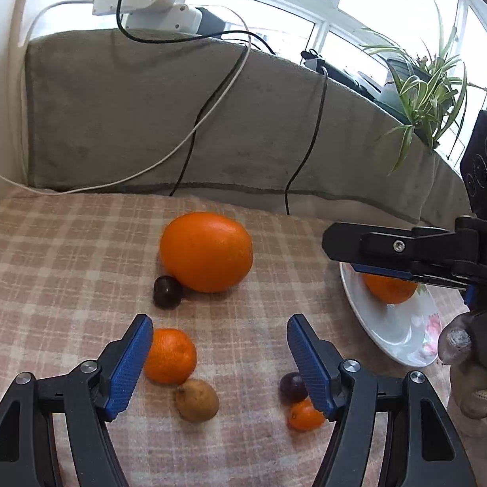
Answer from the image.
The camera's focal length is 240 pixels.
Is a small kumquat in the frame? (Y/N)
Y
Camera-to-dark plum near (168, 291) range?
Depth: 7.2 inches.
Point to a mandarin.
(170, 355)
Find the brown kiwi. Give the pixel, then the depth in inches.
(197, 400), 5.0 inches
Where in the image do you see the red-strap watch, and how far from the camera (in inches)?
I can't see the red-strap watch here.
